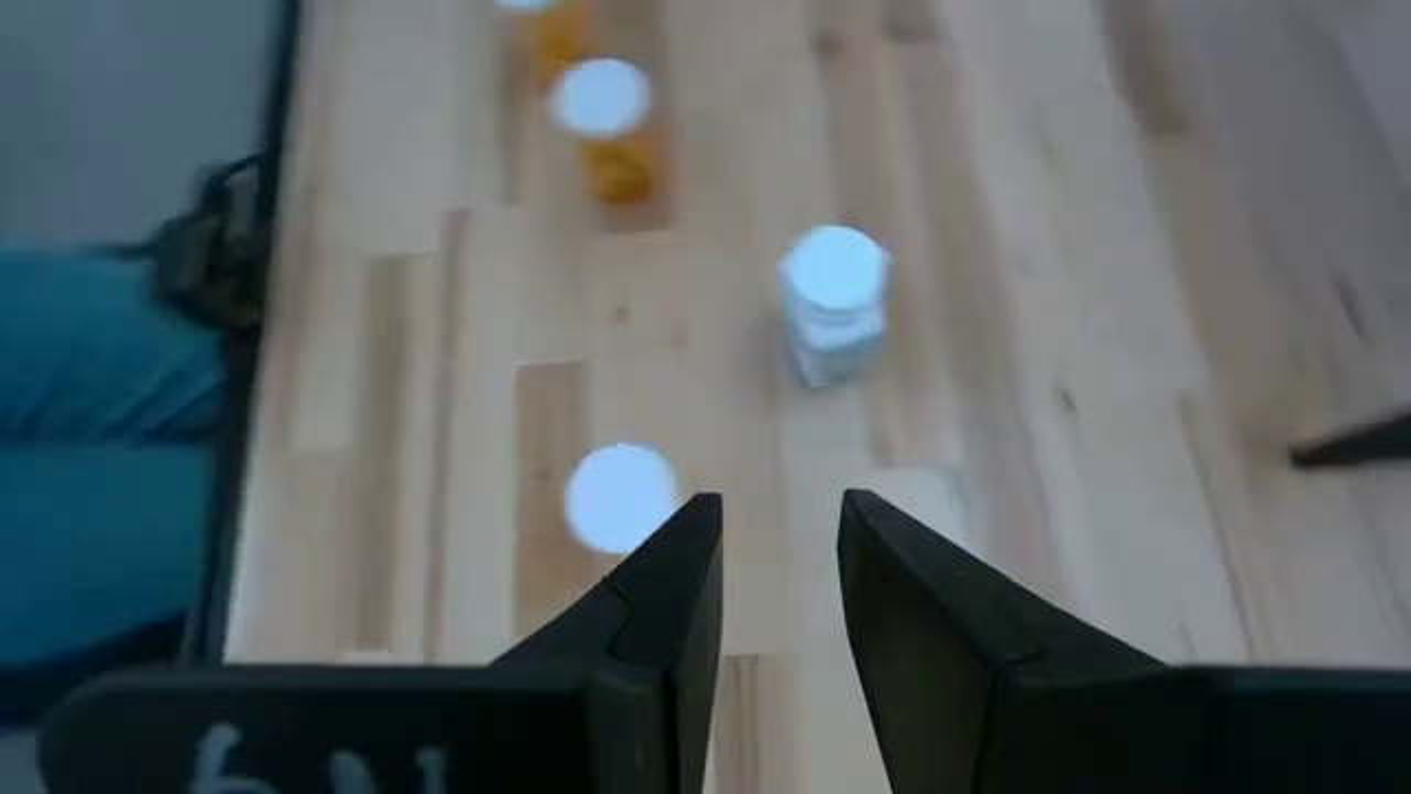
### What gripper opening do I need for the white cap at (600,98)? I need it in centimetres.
My estimate is 5.0 cm.

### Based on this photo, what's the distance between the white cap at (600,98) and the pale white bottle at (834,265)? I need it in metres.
~0.152 m

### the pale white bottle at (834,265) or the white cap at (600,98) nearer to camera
The pale white bottle sits closer.

